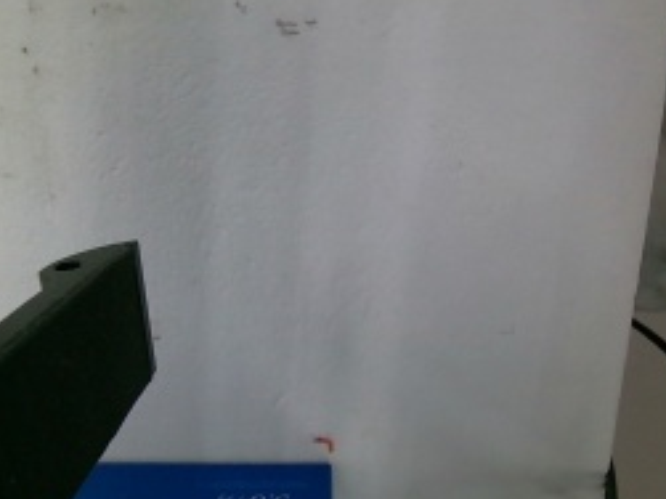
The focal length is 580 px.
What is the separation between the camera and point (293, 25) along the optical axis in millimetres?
233

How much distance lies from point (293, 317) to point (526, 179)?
121 mm

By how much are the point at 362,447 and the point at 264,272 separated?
0.099 meters

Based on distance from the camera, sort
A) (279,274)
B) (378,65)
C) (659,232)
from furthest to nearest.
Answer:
(659,232), (279,274), (378,65)

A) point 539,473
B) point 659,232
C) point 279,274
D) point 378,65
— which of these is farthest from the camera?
point 659,232

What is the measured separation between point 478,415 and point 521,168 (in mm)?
120

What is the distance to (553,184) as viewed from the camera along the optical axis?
0.818ft

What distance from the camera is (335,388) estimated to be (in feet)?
0.888

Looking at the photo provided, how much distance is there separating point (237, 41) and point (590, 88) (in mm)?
150

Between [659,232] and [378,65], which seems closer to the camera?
[378,65]

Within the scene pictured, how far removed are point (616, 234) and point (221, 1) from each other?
0.198 metres

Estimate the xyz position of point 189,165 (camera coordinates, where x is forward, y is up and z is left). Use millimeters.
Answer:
(245, 35, 59)

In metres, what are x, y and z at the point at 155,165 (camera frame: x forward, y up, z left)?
(0.245, 0.035, 0.074)

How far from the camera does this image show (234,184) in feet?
0.812

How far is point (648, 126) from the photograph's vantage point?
24.4cm

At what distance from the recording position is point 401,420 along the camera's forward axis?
27.5 cm

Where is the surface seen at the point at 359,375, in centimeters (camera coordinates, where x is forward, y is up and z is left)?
(26.9, -5.9, -1.3)

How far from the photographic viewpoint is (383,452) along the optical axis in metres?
0.279

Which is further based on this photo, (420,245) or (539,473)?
(539,473)

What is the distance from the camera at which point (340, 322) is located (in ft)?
0.863

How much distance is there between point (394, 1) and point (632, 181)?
0.132 m

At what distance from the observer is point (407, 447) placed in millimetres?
279

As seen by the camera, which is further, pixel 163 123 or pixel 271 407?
pixel 271 407
